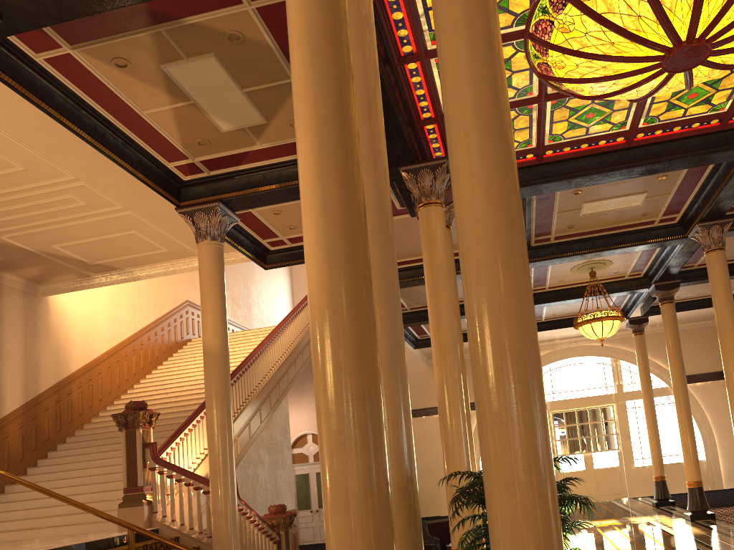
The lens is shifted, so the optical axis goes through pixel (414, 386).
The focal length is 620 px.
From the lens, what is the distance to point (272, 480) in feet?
43.0

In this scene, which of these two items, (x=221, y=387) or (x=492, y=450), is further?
(x=221, y=387)

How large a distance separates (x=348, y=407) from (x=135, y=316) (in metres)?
14.1

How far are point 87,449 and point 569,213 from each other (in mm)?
9982

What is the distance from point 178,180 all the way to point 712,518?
44.1 ft

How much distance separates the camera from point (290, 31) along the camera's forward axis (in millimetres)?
3456

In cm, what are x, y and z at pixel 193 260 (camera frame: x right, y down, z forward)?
(-425, -239, 1182)

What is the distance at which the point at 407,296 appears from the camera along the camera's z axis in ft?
51.0

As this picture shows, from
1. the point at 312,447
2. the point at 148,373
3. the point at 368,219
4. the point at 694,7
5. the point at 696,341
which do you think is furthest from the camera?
the point at 696,341

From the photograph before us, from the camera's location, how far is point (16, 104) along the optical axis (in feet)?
22.2

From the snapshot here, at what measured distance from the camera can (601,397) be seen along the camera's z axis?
78.5 feet

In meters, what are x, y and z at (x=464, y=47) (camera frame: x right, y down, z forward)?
(0.23, -1.74, 3.20)

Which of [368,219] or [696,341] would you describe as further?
[696,341]

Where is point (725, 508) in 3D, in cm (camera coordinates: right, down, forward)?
(836, 329, 1676)

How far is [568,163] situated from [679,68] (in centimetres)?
299

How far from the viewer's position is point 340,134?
3.31 meters

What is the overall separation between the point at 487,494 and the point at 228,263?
32.8 ft

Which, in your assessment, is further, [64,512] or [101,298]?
[101,298]

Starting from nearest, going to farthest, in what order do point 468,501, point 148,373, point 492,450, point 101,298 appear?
point 492,450
point 468,501
point 101,298
point 148,373

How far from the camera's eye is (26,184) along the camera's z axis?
27.7 ft

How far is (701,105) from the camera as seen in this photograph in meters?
8.06

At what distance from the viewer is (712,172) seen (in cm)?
1011

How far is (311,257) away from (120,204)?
7.46 metres
